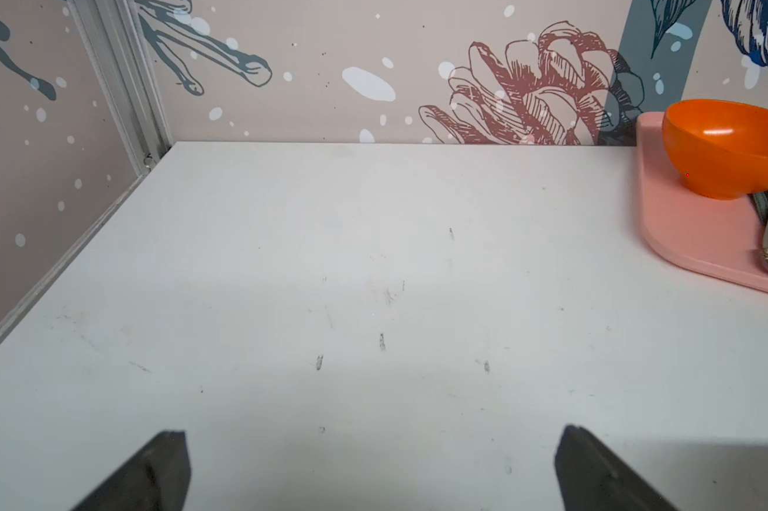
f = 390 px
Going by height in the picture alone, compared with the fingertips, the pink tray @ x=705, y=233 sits higher.
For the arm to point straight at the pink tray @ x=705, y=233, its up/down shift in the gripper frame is 0.063 meters down.
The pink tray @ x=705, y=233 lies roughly 0.350 meters from the fingertips.
